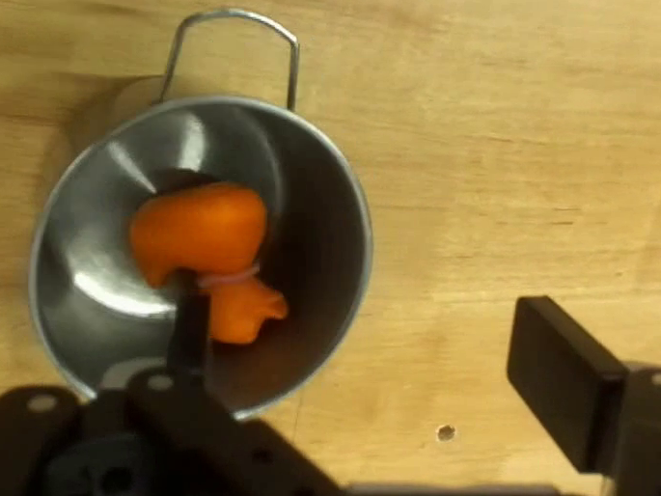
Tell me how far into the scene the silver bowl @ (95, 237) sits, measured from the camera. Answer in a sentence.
From the lens, the silver bowl @ (95, 237) is about 23 cm away.
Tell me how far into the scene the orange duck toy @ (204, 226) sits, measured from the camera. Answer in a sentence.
From the lens, the orange duck toy @ (204, 226) is about 21 cm away.
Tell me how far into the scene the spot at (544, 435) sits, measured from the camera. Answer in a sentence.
From the lens, the spot at (544, 435) is about 37 cm away.
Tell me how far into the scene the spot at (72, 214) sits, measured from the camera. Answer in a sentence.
From the lens, the spot at (72, 214) is about 22 cm away.
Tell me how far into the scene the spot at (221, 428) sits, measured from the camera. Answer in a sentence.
From the lens, the spot at (221, 428) is about 10 cm away.
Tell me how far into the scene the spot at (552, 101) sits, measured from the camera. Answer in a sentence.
From the lens, the spot at (552, 101) is about 30 cm away.
